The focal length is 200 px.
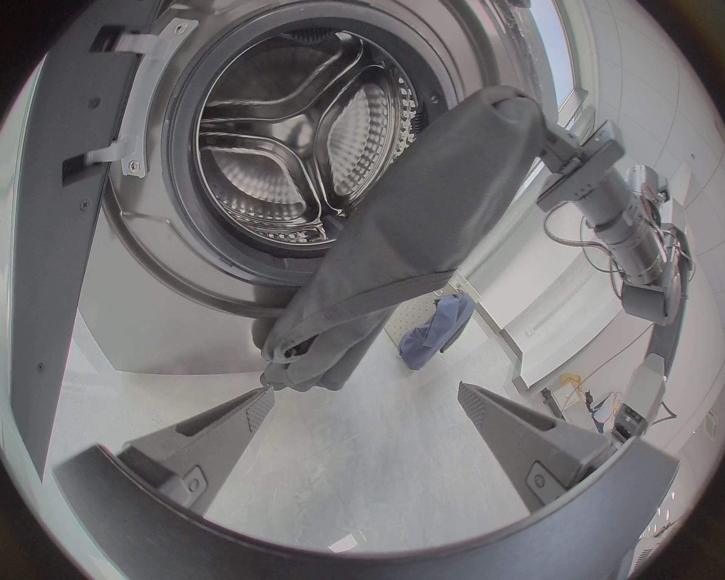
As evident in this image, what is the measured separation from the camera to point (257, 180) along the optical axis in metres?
0.381

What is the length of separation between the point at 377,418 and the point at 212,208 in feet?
2.030

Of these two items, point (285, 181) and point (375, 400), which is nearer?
point (285, 181)

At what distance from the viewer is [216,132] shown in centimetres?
26.5

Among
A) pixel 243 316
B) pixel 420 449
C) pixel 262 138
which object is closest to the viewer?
pixel 243 316

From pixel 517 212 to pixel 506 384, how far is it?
1.584 metres

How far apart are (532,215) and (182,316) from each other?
256.7 cm

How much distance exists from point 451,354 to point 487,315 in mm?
1365

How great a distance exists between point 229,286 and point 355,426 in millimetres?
467

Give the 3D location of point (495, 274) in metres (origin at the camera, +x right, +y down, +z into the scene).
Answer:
(1.491, -0.166, 1.928)

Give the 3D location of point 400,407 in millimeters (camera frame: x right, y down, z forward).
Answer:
(130, 395, 589)

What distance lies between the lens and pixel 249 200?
15.50 inches

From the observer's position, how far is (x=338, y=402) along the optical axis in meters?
0.489

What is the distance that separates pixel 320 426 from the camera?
412 mm

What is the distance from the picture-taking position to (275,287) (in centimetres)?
25.8

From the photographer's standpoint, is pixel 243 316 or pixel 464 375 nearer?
pixel 243 316

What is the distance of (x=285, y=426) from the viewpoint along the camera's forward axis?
1.209ft

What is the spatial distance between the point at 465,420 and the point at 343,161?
41.95 inches

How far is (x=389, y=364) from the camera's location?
71.4 centimetres

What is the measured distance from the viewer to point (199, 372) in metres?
0.317

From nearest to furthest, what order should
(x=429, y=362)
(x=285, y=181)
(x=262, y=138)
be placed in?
(x=262, y=138) → (x=285, y=181) → (x=429, y=362)

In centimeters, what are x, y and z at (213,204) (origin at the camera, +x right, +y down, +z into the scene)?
(-17.6, -10.2, 18.7)

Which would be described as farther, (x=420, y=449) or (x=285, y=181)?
(x=420, y=449)
